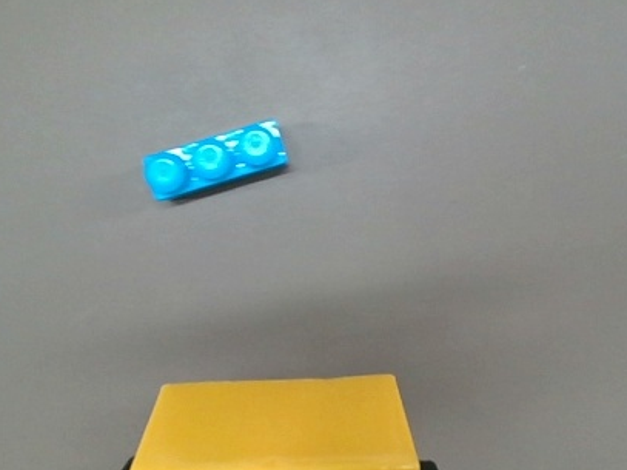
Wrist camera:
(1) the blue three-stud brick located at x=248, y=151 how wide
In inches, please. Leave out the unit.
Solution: 1.2
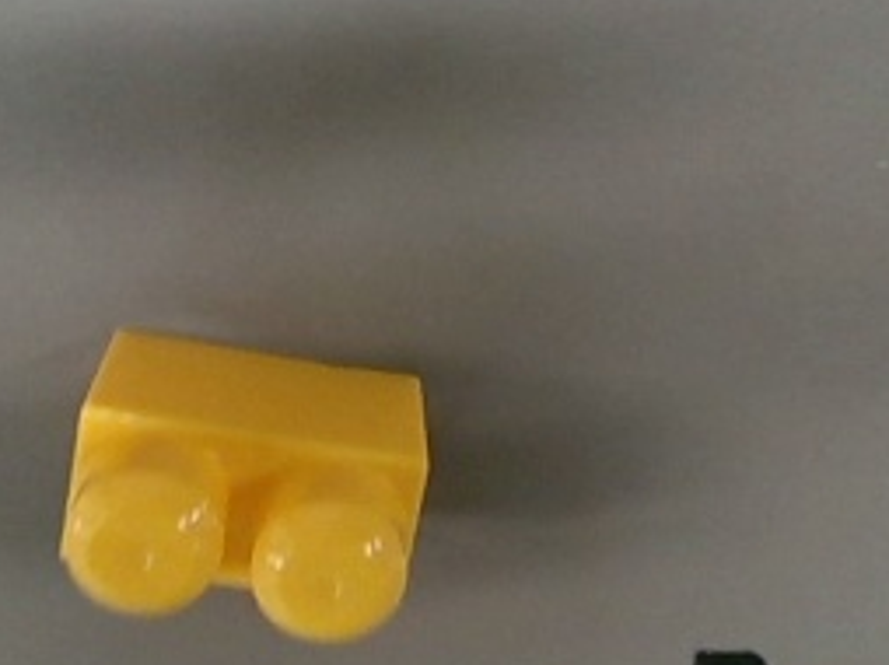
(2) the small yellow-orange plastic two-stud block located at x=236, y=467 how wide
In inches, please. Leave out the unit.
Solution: 2.4
